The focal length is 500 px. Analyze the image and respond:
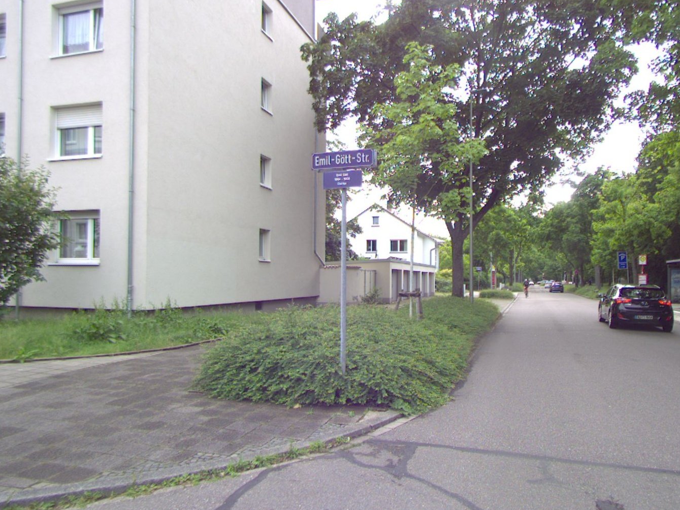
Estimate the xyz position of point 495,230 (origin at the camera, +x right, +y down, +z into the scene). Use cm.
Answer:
(1326, -196, 4205)

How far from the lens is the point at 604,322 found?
55.3ft

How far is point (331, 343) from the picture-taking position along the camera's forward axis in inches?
260

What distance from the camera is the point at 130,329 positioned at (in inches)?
415

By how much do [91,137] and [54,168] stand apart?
49.9 inches

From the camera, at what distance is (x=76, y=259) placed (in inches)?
554

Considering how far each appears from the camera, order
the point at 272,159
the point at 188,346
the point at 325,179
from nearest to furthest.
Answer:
the point at 325,179
the point at 188,346
the point at 272,159

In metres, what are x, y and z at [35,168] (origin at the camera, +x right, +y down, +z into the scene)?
(-8.42, -2.29, 14.31)

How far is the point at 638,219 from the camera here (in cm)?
3239

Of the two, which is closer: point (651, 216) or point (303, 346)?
point (303, 346)

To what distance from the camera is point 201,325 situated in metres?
11.6

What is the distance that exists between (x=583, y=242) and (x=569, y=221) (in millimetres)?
4472

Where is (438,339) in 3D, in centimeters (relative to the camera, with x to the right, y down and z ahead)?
(166, 137, 832)

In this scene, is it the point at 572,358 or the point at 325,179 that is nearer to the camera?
the point at 325,179

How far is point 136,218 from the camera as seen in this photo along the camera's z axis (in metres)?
13.1

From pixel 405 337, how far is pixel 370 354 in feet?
5.27

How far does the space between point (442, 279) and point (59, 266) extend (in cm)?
4443

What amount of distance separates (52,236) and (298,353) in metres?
11.1

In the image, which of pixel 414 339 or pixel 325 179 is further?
pixel 414 339

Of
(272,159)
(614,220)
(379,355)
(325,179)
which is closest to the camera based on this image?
(325,179)

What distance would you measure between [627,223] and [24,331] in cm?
3482

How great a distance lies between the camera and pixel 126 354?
9152 millimetres

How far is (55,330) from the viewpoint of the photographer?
389 inches
